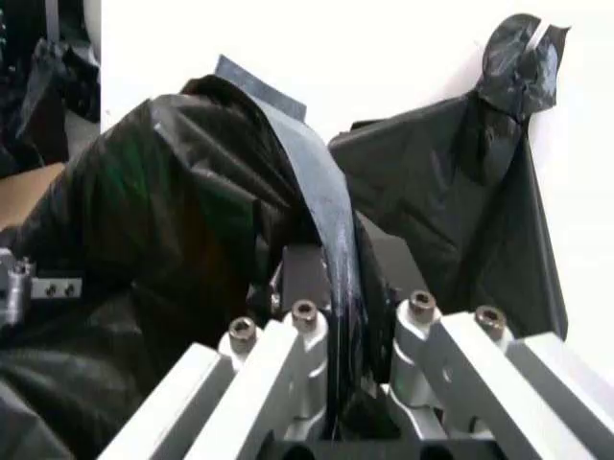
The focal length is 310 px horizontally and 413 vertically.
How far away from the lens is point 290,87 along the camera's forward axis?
18.08 inches

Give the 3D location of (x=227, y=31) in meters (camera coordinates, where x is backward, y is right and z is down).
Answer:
(-0.500, -0.121, -0.243)

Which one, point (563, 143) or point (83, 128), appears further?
point (83, 128)

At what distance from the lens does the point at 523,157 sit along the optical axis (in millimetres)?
298

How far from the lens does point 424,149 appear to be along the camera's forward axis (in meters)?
0.350

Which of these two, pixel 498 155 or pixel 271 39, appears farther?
pixel 271 39

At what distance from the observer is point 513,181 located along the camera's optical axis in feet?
0.994

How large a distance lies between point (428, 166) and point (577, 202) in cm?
14.2

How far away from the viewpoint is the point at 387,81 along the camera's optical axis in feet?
1.255

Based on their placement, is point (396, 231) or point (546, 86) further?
point (396, 231)

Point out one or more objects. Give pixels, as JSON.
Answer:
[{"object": "bag", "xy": [331, 231]}]

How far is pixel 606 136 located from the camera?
284mm

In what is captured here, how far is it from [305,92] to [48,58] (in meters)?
0.847

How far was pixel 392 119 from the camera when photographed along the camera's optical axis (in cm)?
36.4

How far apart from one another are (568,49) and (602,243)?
144 mm

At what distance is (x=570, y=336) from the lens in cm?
33.0

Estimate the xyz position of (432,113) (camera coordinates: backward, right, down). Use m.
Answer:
(-0.342, 0.143, -0.098)

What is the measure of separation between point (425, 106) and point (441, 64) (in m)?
0.038
